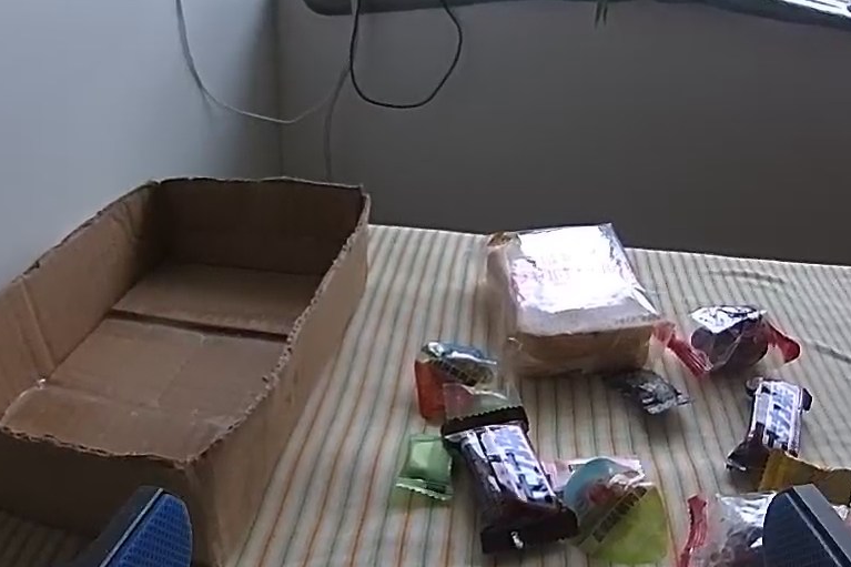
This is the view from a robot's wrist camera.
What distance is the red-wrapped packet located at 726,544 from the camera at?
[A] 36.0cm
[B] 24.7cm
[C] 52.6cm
[B] 24.7cm
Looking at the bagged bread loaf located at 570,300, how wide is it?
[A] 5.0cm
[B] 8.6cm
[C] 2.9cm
[B] 8.6cm
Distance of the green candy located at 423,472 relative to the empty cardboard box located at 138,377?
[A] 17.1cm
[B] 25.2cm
[A] 17.1cm
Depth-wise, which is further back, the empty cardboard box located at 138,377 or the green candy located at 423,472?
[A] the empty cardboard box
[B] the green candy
[A] the empty cardboard box
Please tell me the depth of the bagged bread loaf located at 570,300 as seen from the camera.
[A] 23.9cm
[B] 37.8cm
[B] 37.8cm
